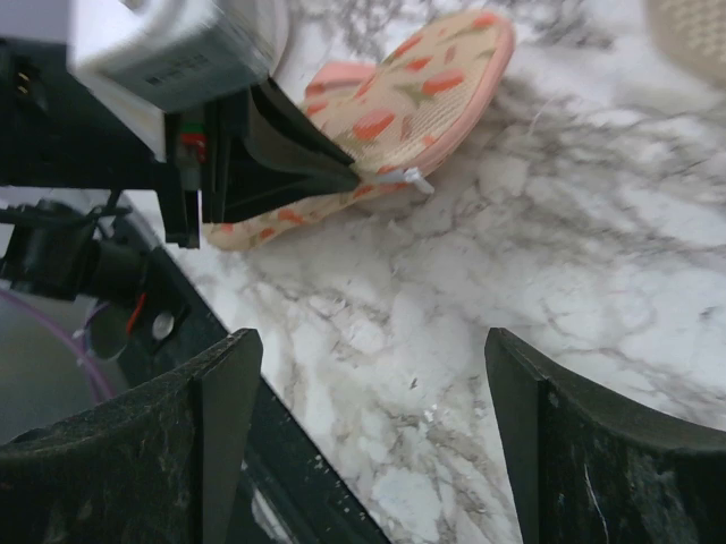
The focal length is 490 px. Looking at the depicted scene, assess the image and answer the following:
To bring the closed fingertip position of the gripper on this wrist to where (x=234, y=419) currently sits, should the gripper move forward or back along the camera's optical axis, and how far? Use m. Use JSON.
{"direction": "back", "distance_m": 0.025}

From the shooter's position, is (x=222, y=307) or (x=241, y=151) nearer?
(x=241, y=151)

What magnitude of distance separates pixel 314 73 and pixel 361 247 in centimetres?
21.1

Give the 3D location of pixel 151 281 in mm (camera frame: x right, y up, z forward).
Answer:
(-233, -11, 556)

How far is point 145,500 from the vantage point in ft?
0.26

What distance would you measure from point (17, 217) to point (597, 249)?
46.4 cm

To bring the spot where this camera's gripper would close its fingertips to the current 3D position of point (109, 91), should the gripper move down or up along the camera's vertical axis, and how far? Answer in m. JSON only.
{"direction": "up", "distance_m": 0.070}

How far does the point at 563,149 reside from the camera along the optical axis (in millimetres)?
347

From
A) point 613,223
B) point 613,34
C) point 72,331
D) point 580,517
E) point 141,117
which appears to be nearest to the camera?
point 580,517

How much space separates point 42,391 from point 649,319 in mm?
661

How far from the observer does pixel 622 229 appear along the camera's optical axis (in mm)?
312

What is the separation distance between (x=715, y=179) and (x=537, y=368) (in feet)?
0.89

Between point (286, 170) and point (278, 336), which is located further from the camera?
point (278, 336)

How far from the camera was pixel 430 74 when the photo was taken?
288 mm

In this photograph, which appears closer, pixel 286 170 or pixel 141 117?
pixel 141 117

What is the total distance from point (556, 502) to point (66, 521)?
7.5 cm

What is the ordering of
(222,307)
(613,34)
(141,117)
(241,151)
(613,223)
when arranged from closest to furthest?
(141,117) < (241,151) < (613,223) < (613,34) < (222,307)

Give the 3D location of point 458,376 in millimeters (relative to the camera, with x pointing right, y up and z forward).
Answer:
(68, -74, 345)

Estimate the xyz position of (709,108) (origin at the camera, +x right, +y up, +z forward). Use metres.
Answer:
(0.223, 0.106, 0.301)

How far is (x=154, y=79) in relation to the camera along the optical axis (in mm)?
139

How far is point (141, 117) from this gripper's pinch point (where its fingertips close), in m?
0.10

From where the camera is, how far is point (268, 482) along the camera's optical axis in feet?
1.33

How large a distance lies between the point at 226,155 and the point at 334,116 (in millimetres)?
154

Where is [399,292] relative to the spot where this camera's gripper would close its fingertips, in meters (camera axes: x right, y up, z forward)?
(0.027, 0.003, 0.240)

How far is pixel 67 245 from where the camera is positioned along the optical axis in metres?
0.47

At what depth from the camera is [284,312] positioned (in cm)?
44.8

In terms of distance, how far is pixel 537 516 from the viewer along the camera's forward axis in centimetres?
9.6
